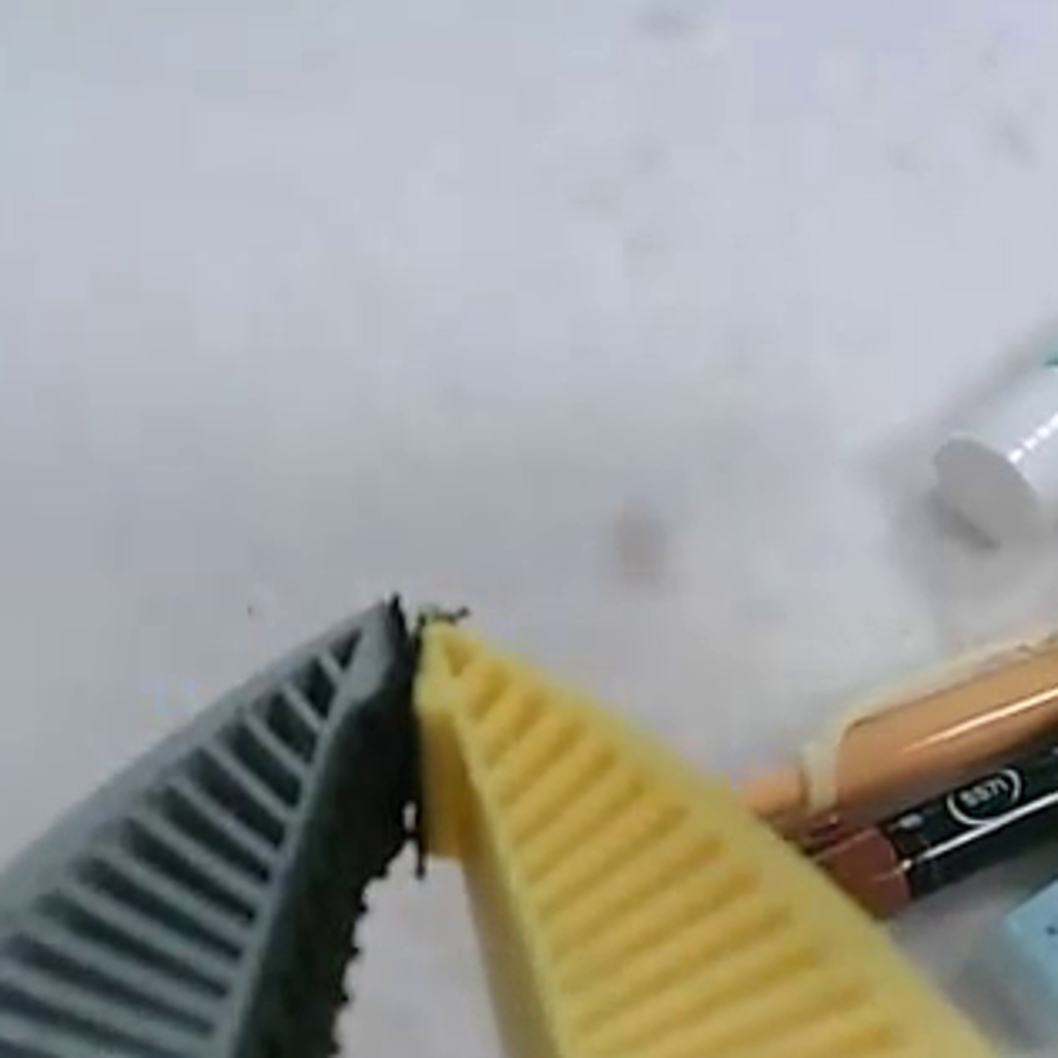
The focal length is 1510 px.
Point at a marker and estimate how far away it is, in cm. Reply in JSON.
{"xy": [892, 862], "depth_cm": 19.4}
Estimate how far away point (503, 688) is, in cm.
13.1
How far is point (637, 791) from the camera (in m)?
0.116
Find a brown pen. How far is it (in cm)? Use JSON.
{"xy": [1032, 694], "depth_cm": 20.9}
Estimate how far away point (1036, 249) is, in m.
0.270
